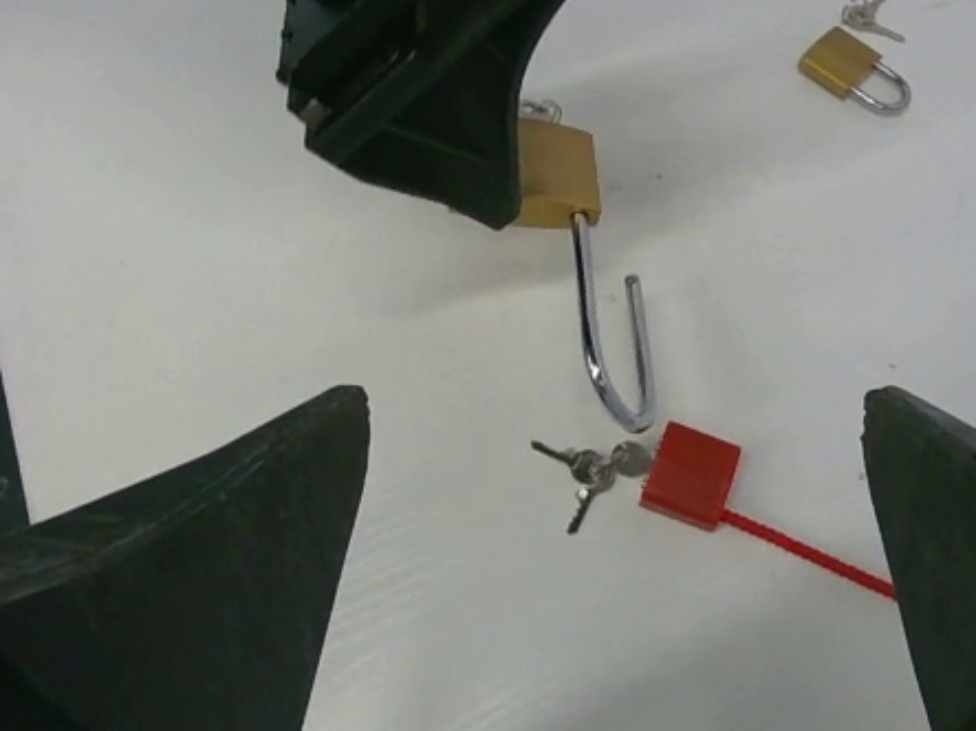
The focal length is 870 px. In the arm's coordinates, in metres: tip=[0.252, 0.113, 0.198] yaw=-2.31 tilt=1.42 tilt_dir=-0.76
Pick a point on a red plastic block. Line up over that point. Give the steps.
Red plastic block: at (692, 474)
Where the gripper would land: (567, 625)
Offset right in the picture ≈ 0.045 m
Offset up in the picture ≈ 0.052 m
Picture right, in the arm's axes = (cos(yaw), sin(yaw)) = (cos(-2.31), sin(-2.31)) = (-0.674, -0.739)
Picture up, in the arm's axes = (-sin(yaw), cos(yaw)) = (0.739, -0.674)
Move = offset right × picture right + offset up × picture up = 0.045 × (-0.674, -0.739) + 0.052 × (0.739, -0.674) = (0.008, -0.068) m
Target = tip + move = (0.252, 0.113) + (0.008, -0.068) = (0.260, 0.045) m
Length of the move = √(0.008² + (-0.068)²) = 0.068 m
Lined up already (within 0.02 m)? 0.068 ≥ 0.02, so no
